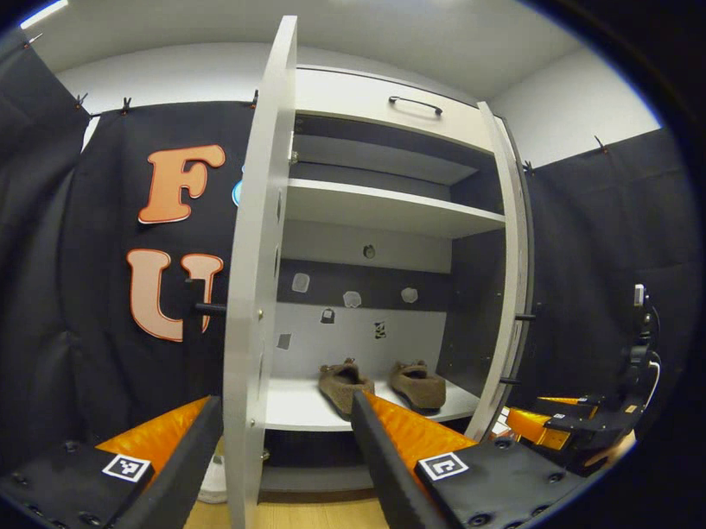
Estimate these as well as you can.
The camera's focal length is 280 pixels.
pixel [240, 156] camera distance	0.774 meters
pixel [393, 267] depth	0.774 meters
spatial distance pixel [393, 267] to the black handle at [415, 103]	0.491 meters
the black handle at [415, 103] z-depth	0.533 meters
range to pixel [182, 286]	0.674 meters
true distance pixel [476, 218] to pixel [240, 156]	0.716 meters
